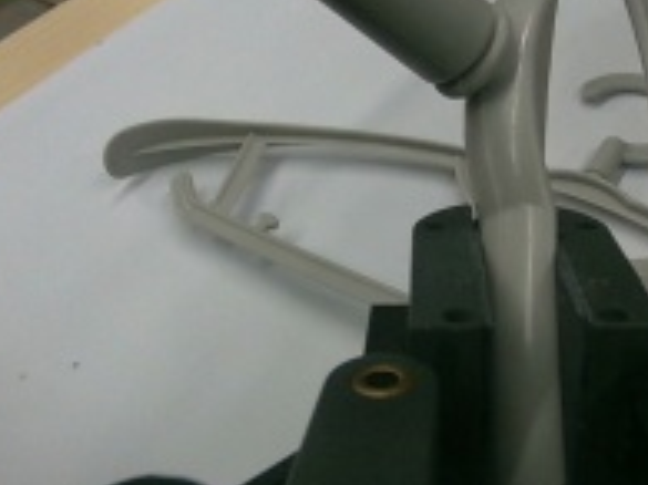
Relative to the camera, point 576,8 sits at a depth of 38.8 cm.
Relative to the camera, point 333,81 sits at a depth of 38.8 cm.
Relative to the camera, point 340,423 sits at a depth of 6.8 cm.
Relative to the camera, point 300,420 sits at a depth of 27.2 cm.
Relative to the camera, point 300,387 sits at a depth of 28.0 cm.
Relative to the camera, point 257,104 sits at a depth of 38.6 cm.
